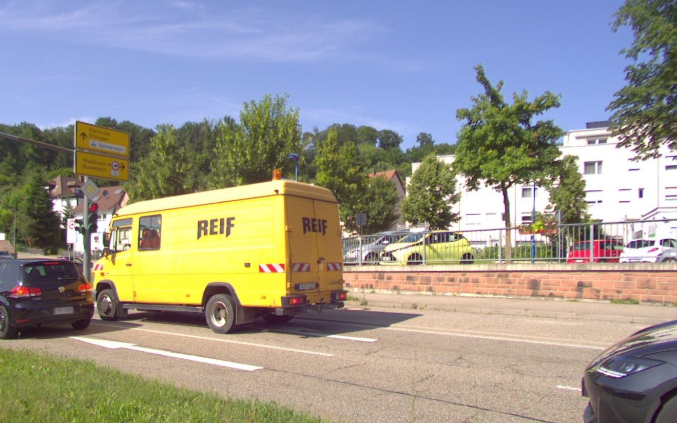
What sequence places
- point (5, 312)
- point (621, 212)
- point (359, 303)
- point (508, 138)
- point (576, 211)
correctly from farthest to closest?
point (621, 212) → point (576, 211) → point (508, 138) → point (359, 303) → point (5, 312)

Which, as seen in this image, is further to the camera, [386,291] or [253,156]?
[253,156]

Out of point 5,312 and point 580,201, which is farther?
point 580,201

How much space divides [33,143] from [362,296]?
12.5m

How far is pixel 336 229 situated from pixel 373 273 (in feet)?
23.9

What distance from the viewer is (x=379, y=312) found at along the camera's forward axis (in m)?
12.7

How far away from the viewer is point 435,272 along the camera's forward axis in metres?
16.2

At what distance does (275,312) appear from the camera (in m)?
9.43

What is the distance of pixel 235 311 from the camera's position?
29.8 ft

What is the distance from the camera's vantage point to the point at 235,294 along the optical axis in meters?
11.0

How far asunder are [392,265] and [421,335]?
928 cm

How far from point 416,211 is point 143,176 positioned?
2005 cm

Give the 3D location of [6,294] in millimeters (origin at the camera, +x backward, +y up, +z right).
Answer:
(-8367, -1414, -5857)

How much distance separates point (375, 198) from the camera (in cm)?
5162

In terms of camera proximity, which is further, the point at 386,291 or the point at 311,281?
the point at 386,291

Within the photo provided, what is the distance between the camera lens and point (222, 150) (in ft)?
73.9

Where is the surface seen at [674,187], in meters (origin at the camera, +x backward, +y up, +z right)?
(-50.62, 1.92, 29.97)

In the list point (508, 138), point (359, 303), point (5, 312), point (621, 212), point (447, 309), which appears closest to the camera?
point (5, 312)

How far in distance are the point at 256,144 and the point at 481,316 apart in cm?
1366

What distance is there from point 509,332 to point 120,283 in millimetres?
8129

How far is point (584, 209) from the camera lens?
46.0 meters

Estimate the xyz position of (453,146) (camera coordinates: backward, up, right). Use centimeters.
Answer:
(-1704, 199, 360)

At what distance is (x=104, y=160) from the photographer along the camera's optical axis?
62.1 feet
